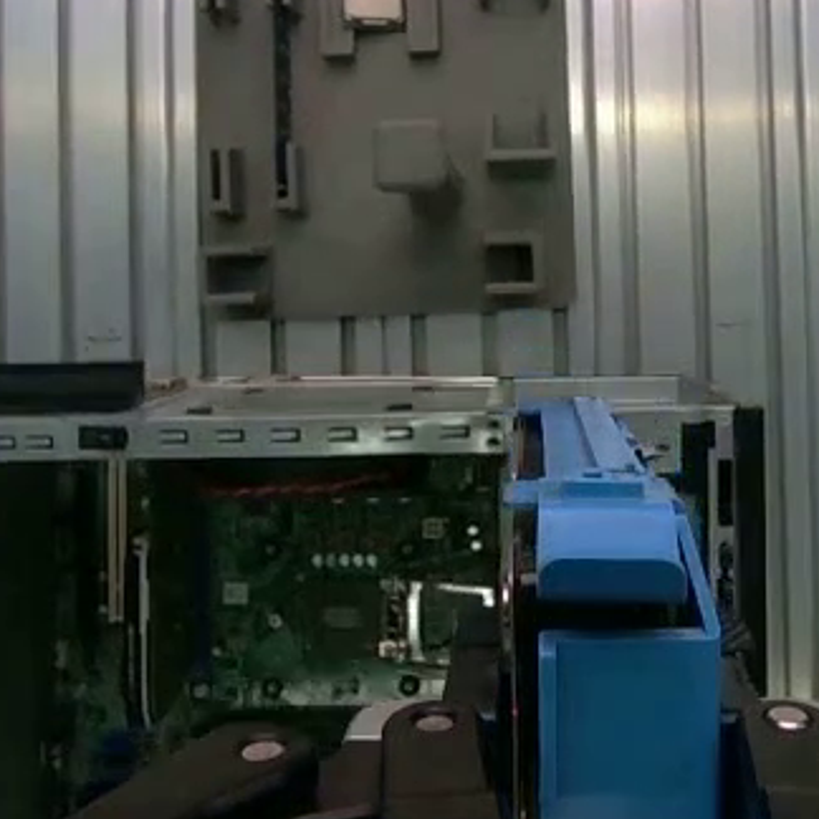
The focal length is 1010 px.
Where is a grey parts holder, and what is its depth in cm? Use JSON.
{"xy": [385, 130], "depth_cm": 42.4}
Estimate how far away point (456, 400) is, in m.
0.440
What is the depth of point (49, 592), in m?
0.535
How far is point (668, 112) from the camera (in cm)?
57.1
